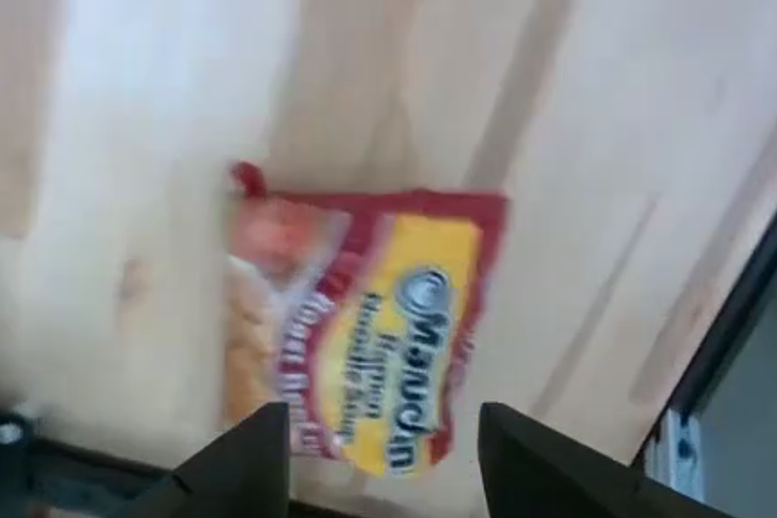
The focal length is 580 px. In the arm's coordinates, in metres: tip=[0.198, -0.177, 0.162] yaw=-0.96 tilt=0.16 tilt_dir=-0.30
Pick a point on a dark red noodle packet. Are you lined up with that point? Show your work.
Dark red noodle packet: pixel (362, 324)
Where the gripper would land: (318, 298)
Error right in the image ≈ 0.017 m
Error up in the image ≈ -0.011 m
Image right, in the arm's axes = (cos(yaw), sin(yaw)) = (cos(-0.96), sin(-0.96)) = (0.574, -0.819)
Image up, in the arm's axes = (-sin(yaw), cos(yaw)) = (0.819, 0.574)
Move = error right × image right + error up × image up = 0.017 × (0.574, -0.819) + (-0.011) × (0.819, 0.574) = (0.001, -0.020) m
New position = tip + move = (0.198, -0.177) + (0.001, -0.020) = (0.199, -0.197) m
Distance to move = √(0.001² + (-0.020)²) = 0.02002 m
Lined up (within 0.02 m)? 0.02002 ≥ 0.02, so no
